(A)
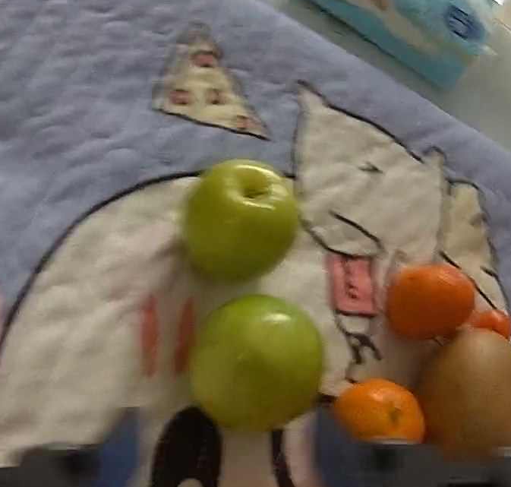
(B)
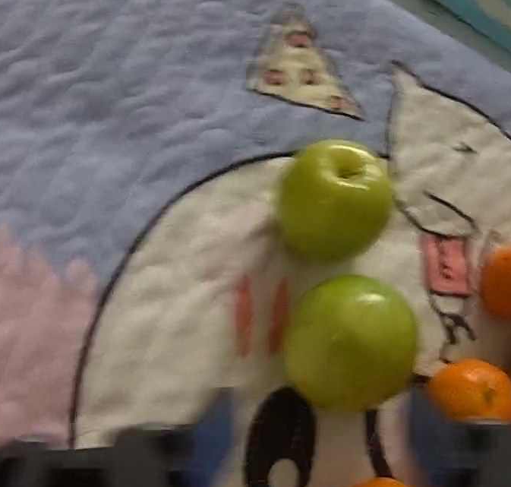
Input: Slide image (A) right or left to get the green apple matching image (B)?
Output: right
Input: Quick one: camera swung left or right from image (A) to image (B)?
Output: left
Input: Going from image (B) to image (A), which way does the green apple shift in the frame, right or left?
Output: left
